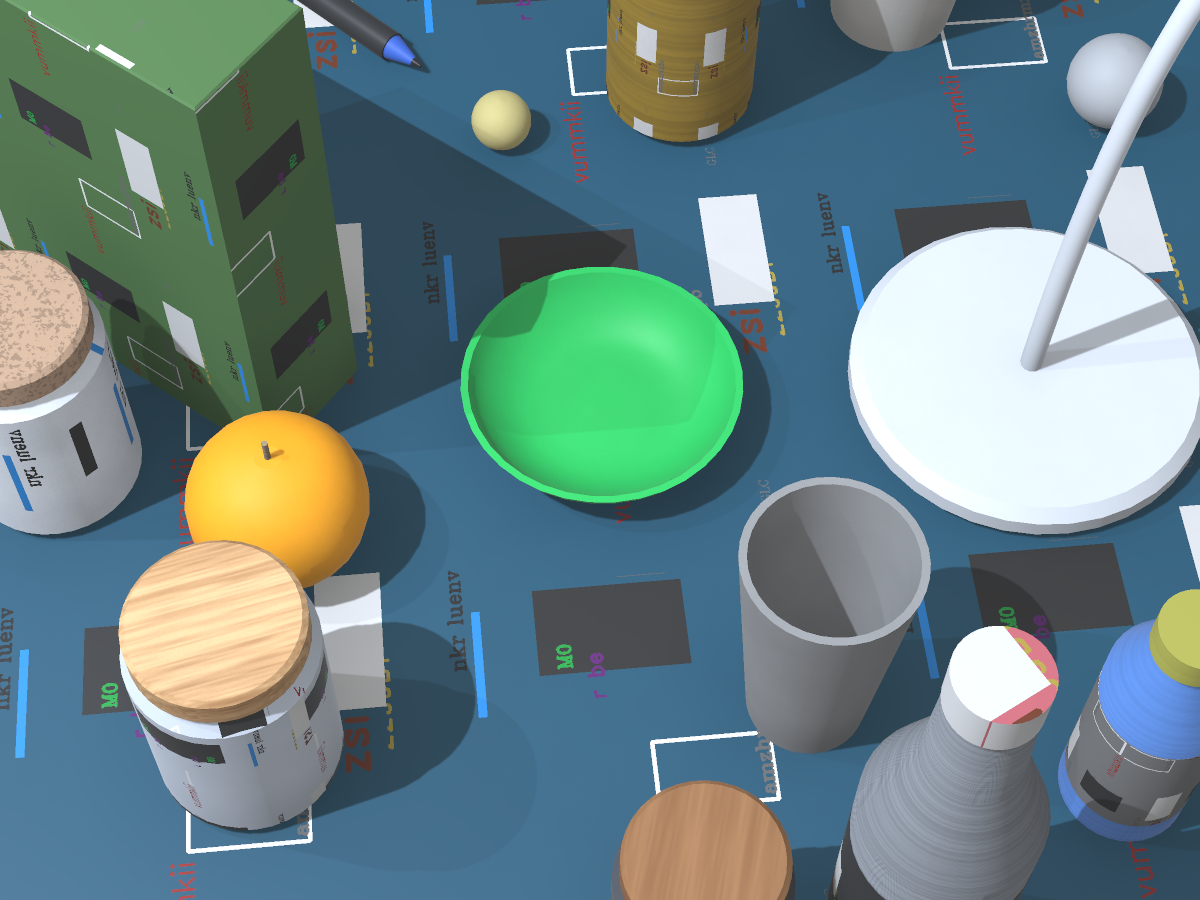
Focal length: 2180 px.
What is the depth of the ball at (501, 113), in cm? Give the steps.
Physical size: about 2.6 cm
Endpoints: (501, 90), (501, 149)
Size in the image = 149 - 90 = 59 px
Distance from the camera = focal length * physical size / size in the image = 2180 * 2.6 / 59 = 96.1 cm
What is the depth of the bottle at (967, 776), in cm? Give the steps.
Physical size: about 5.4 cm
Endpoints: (874, 751), (1048, 799)
Size in the image = sqrt((1048 - 874)^2 + (799 - 751)^2) = 180 px
Distance from the camera = focal length * physical size / size in the image = 2180 * 5.4 / 180 = 65.4 cm
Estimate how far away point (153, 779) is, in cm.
82.9
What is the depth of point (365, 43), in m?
1.01
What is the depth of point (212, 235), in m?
0.78
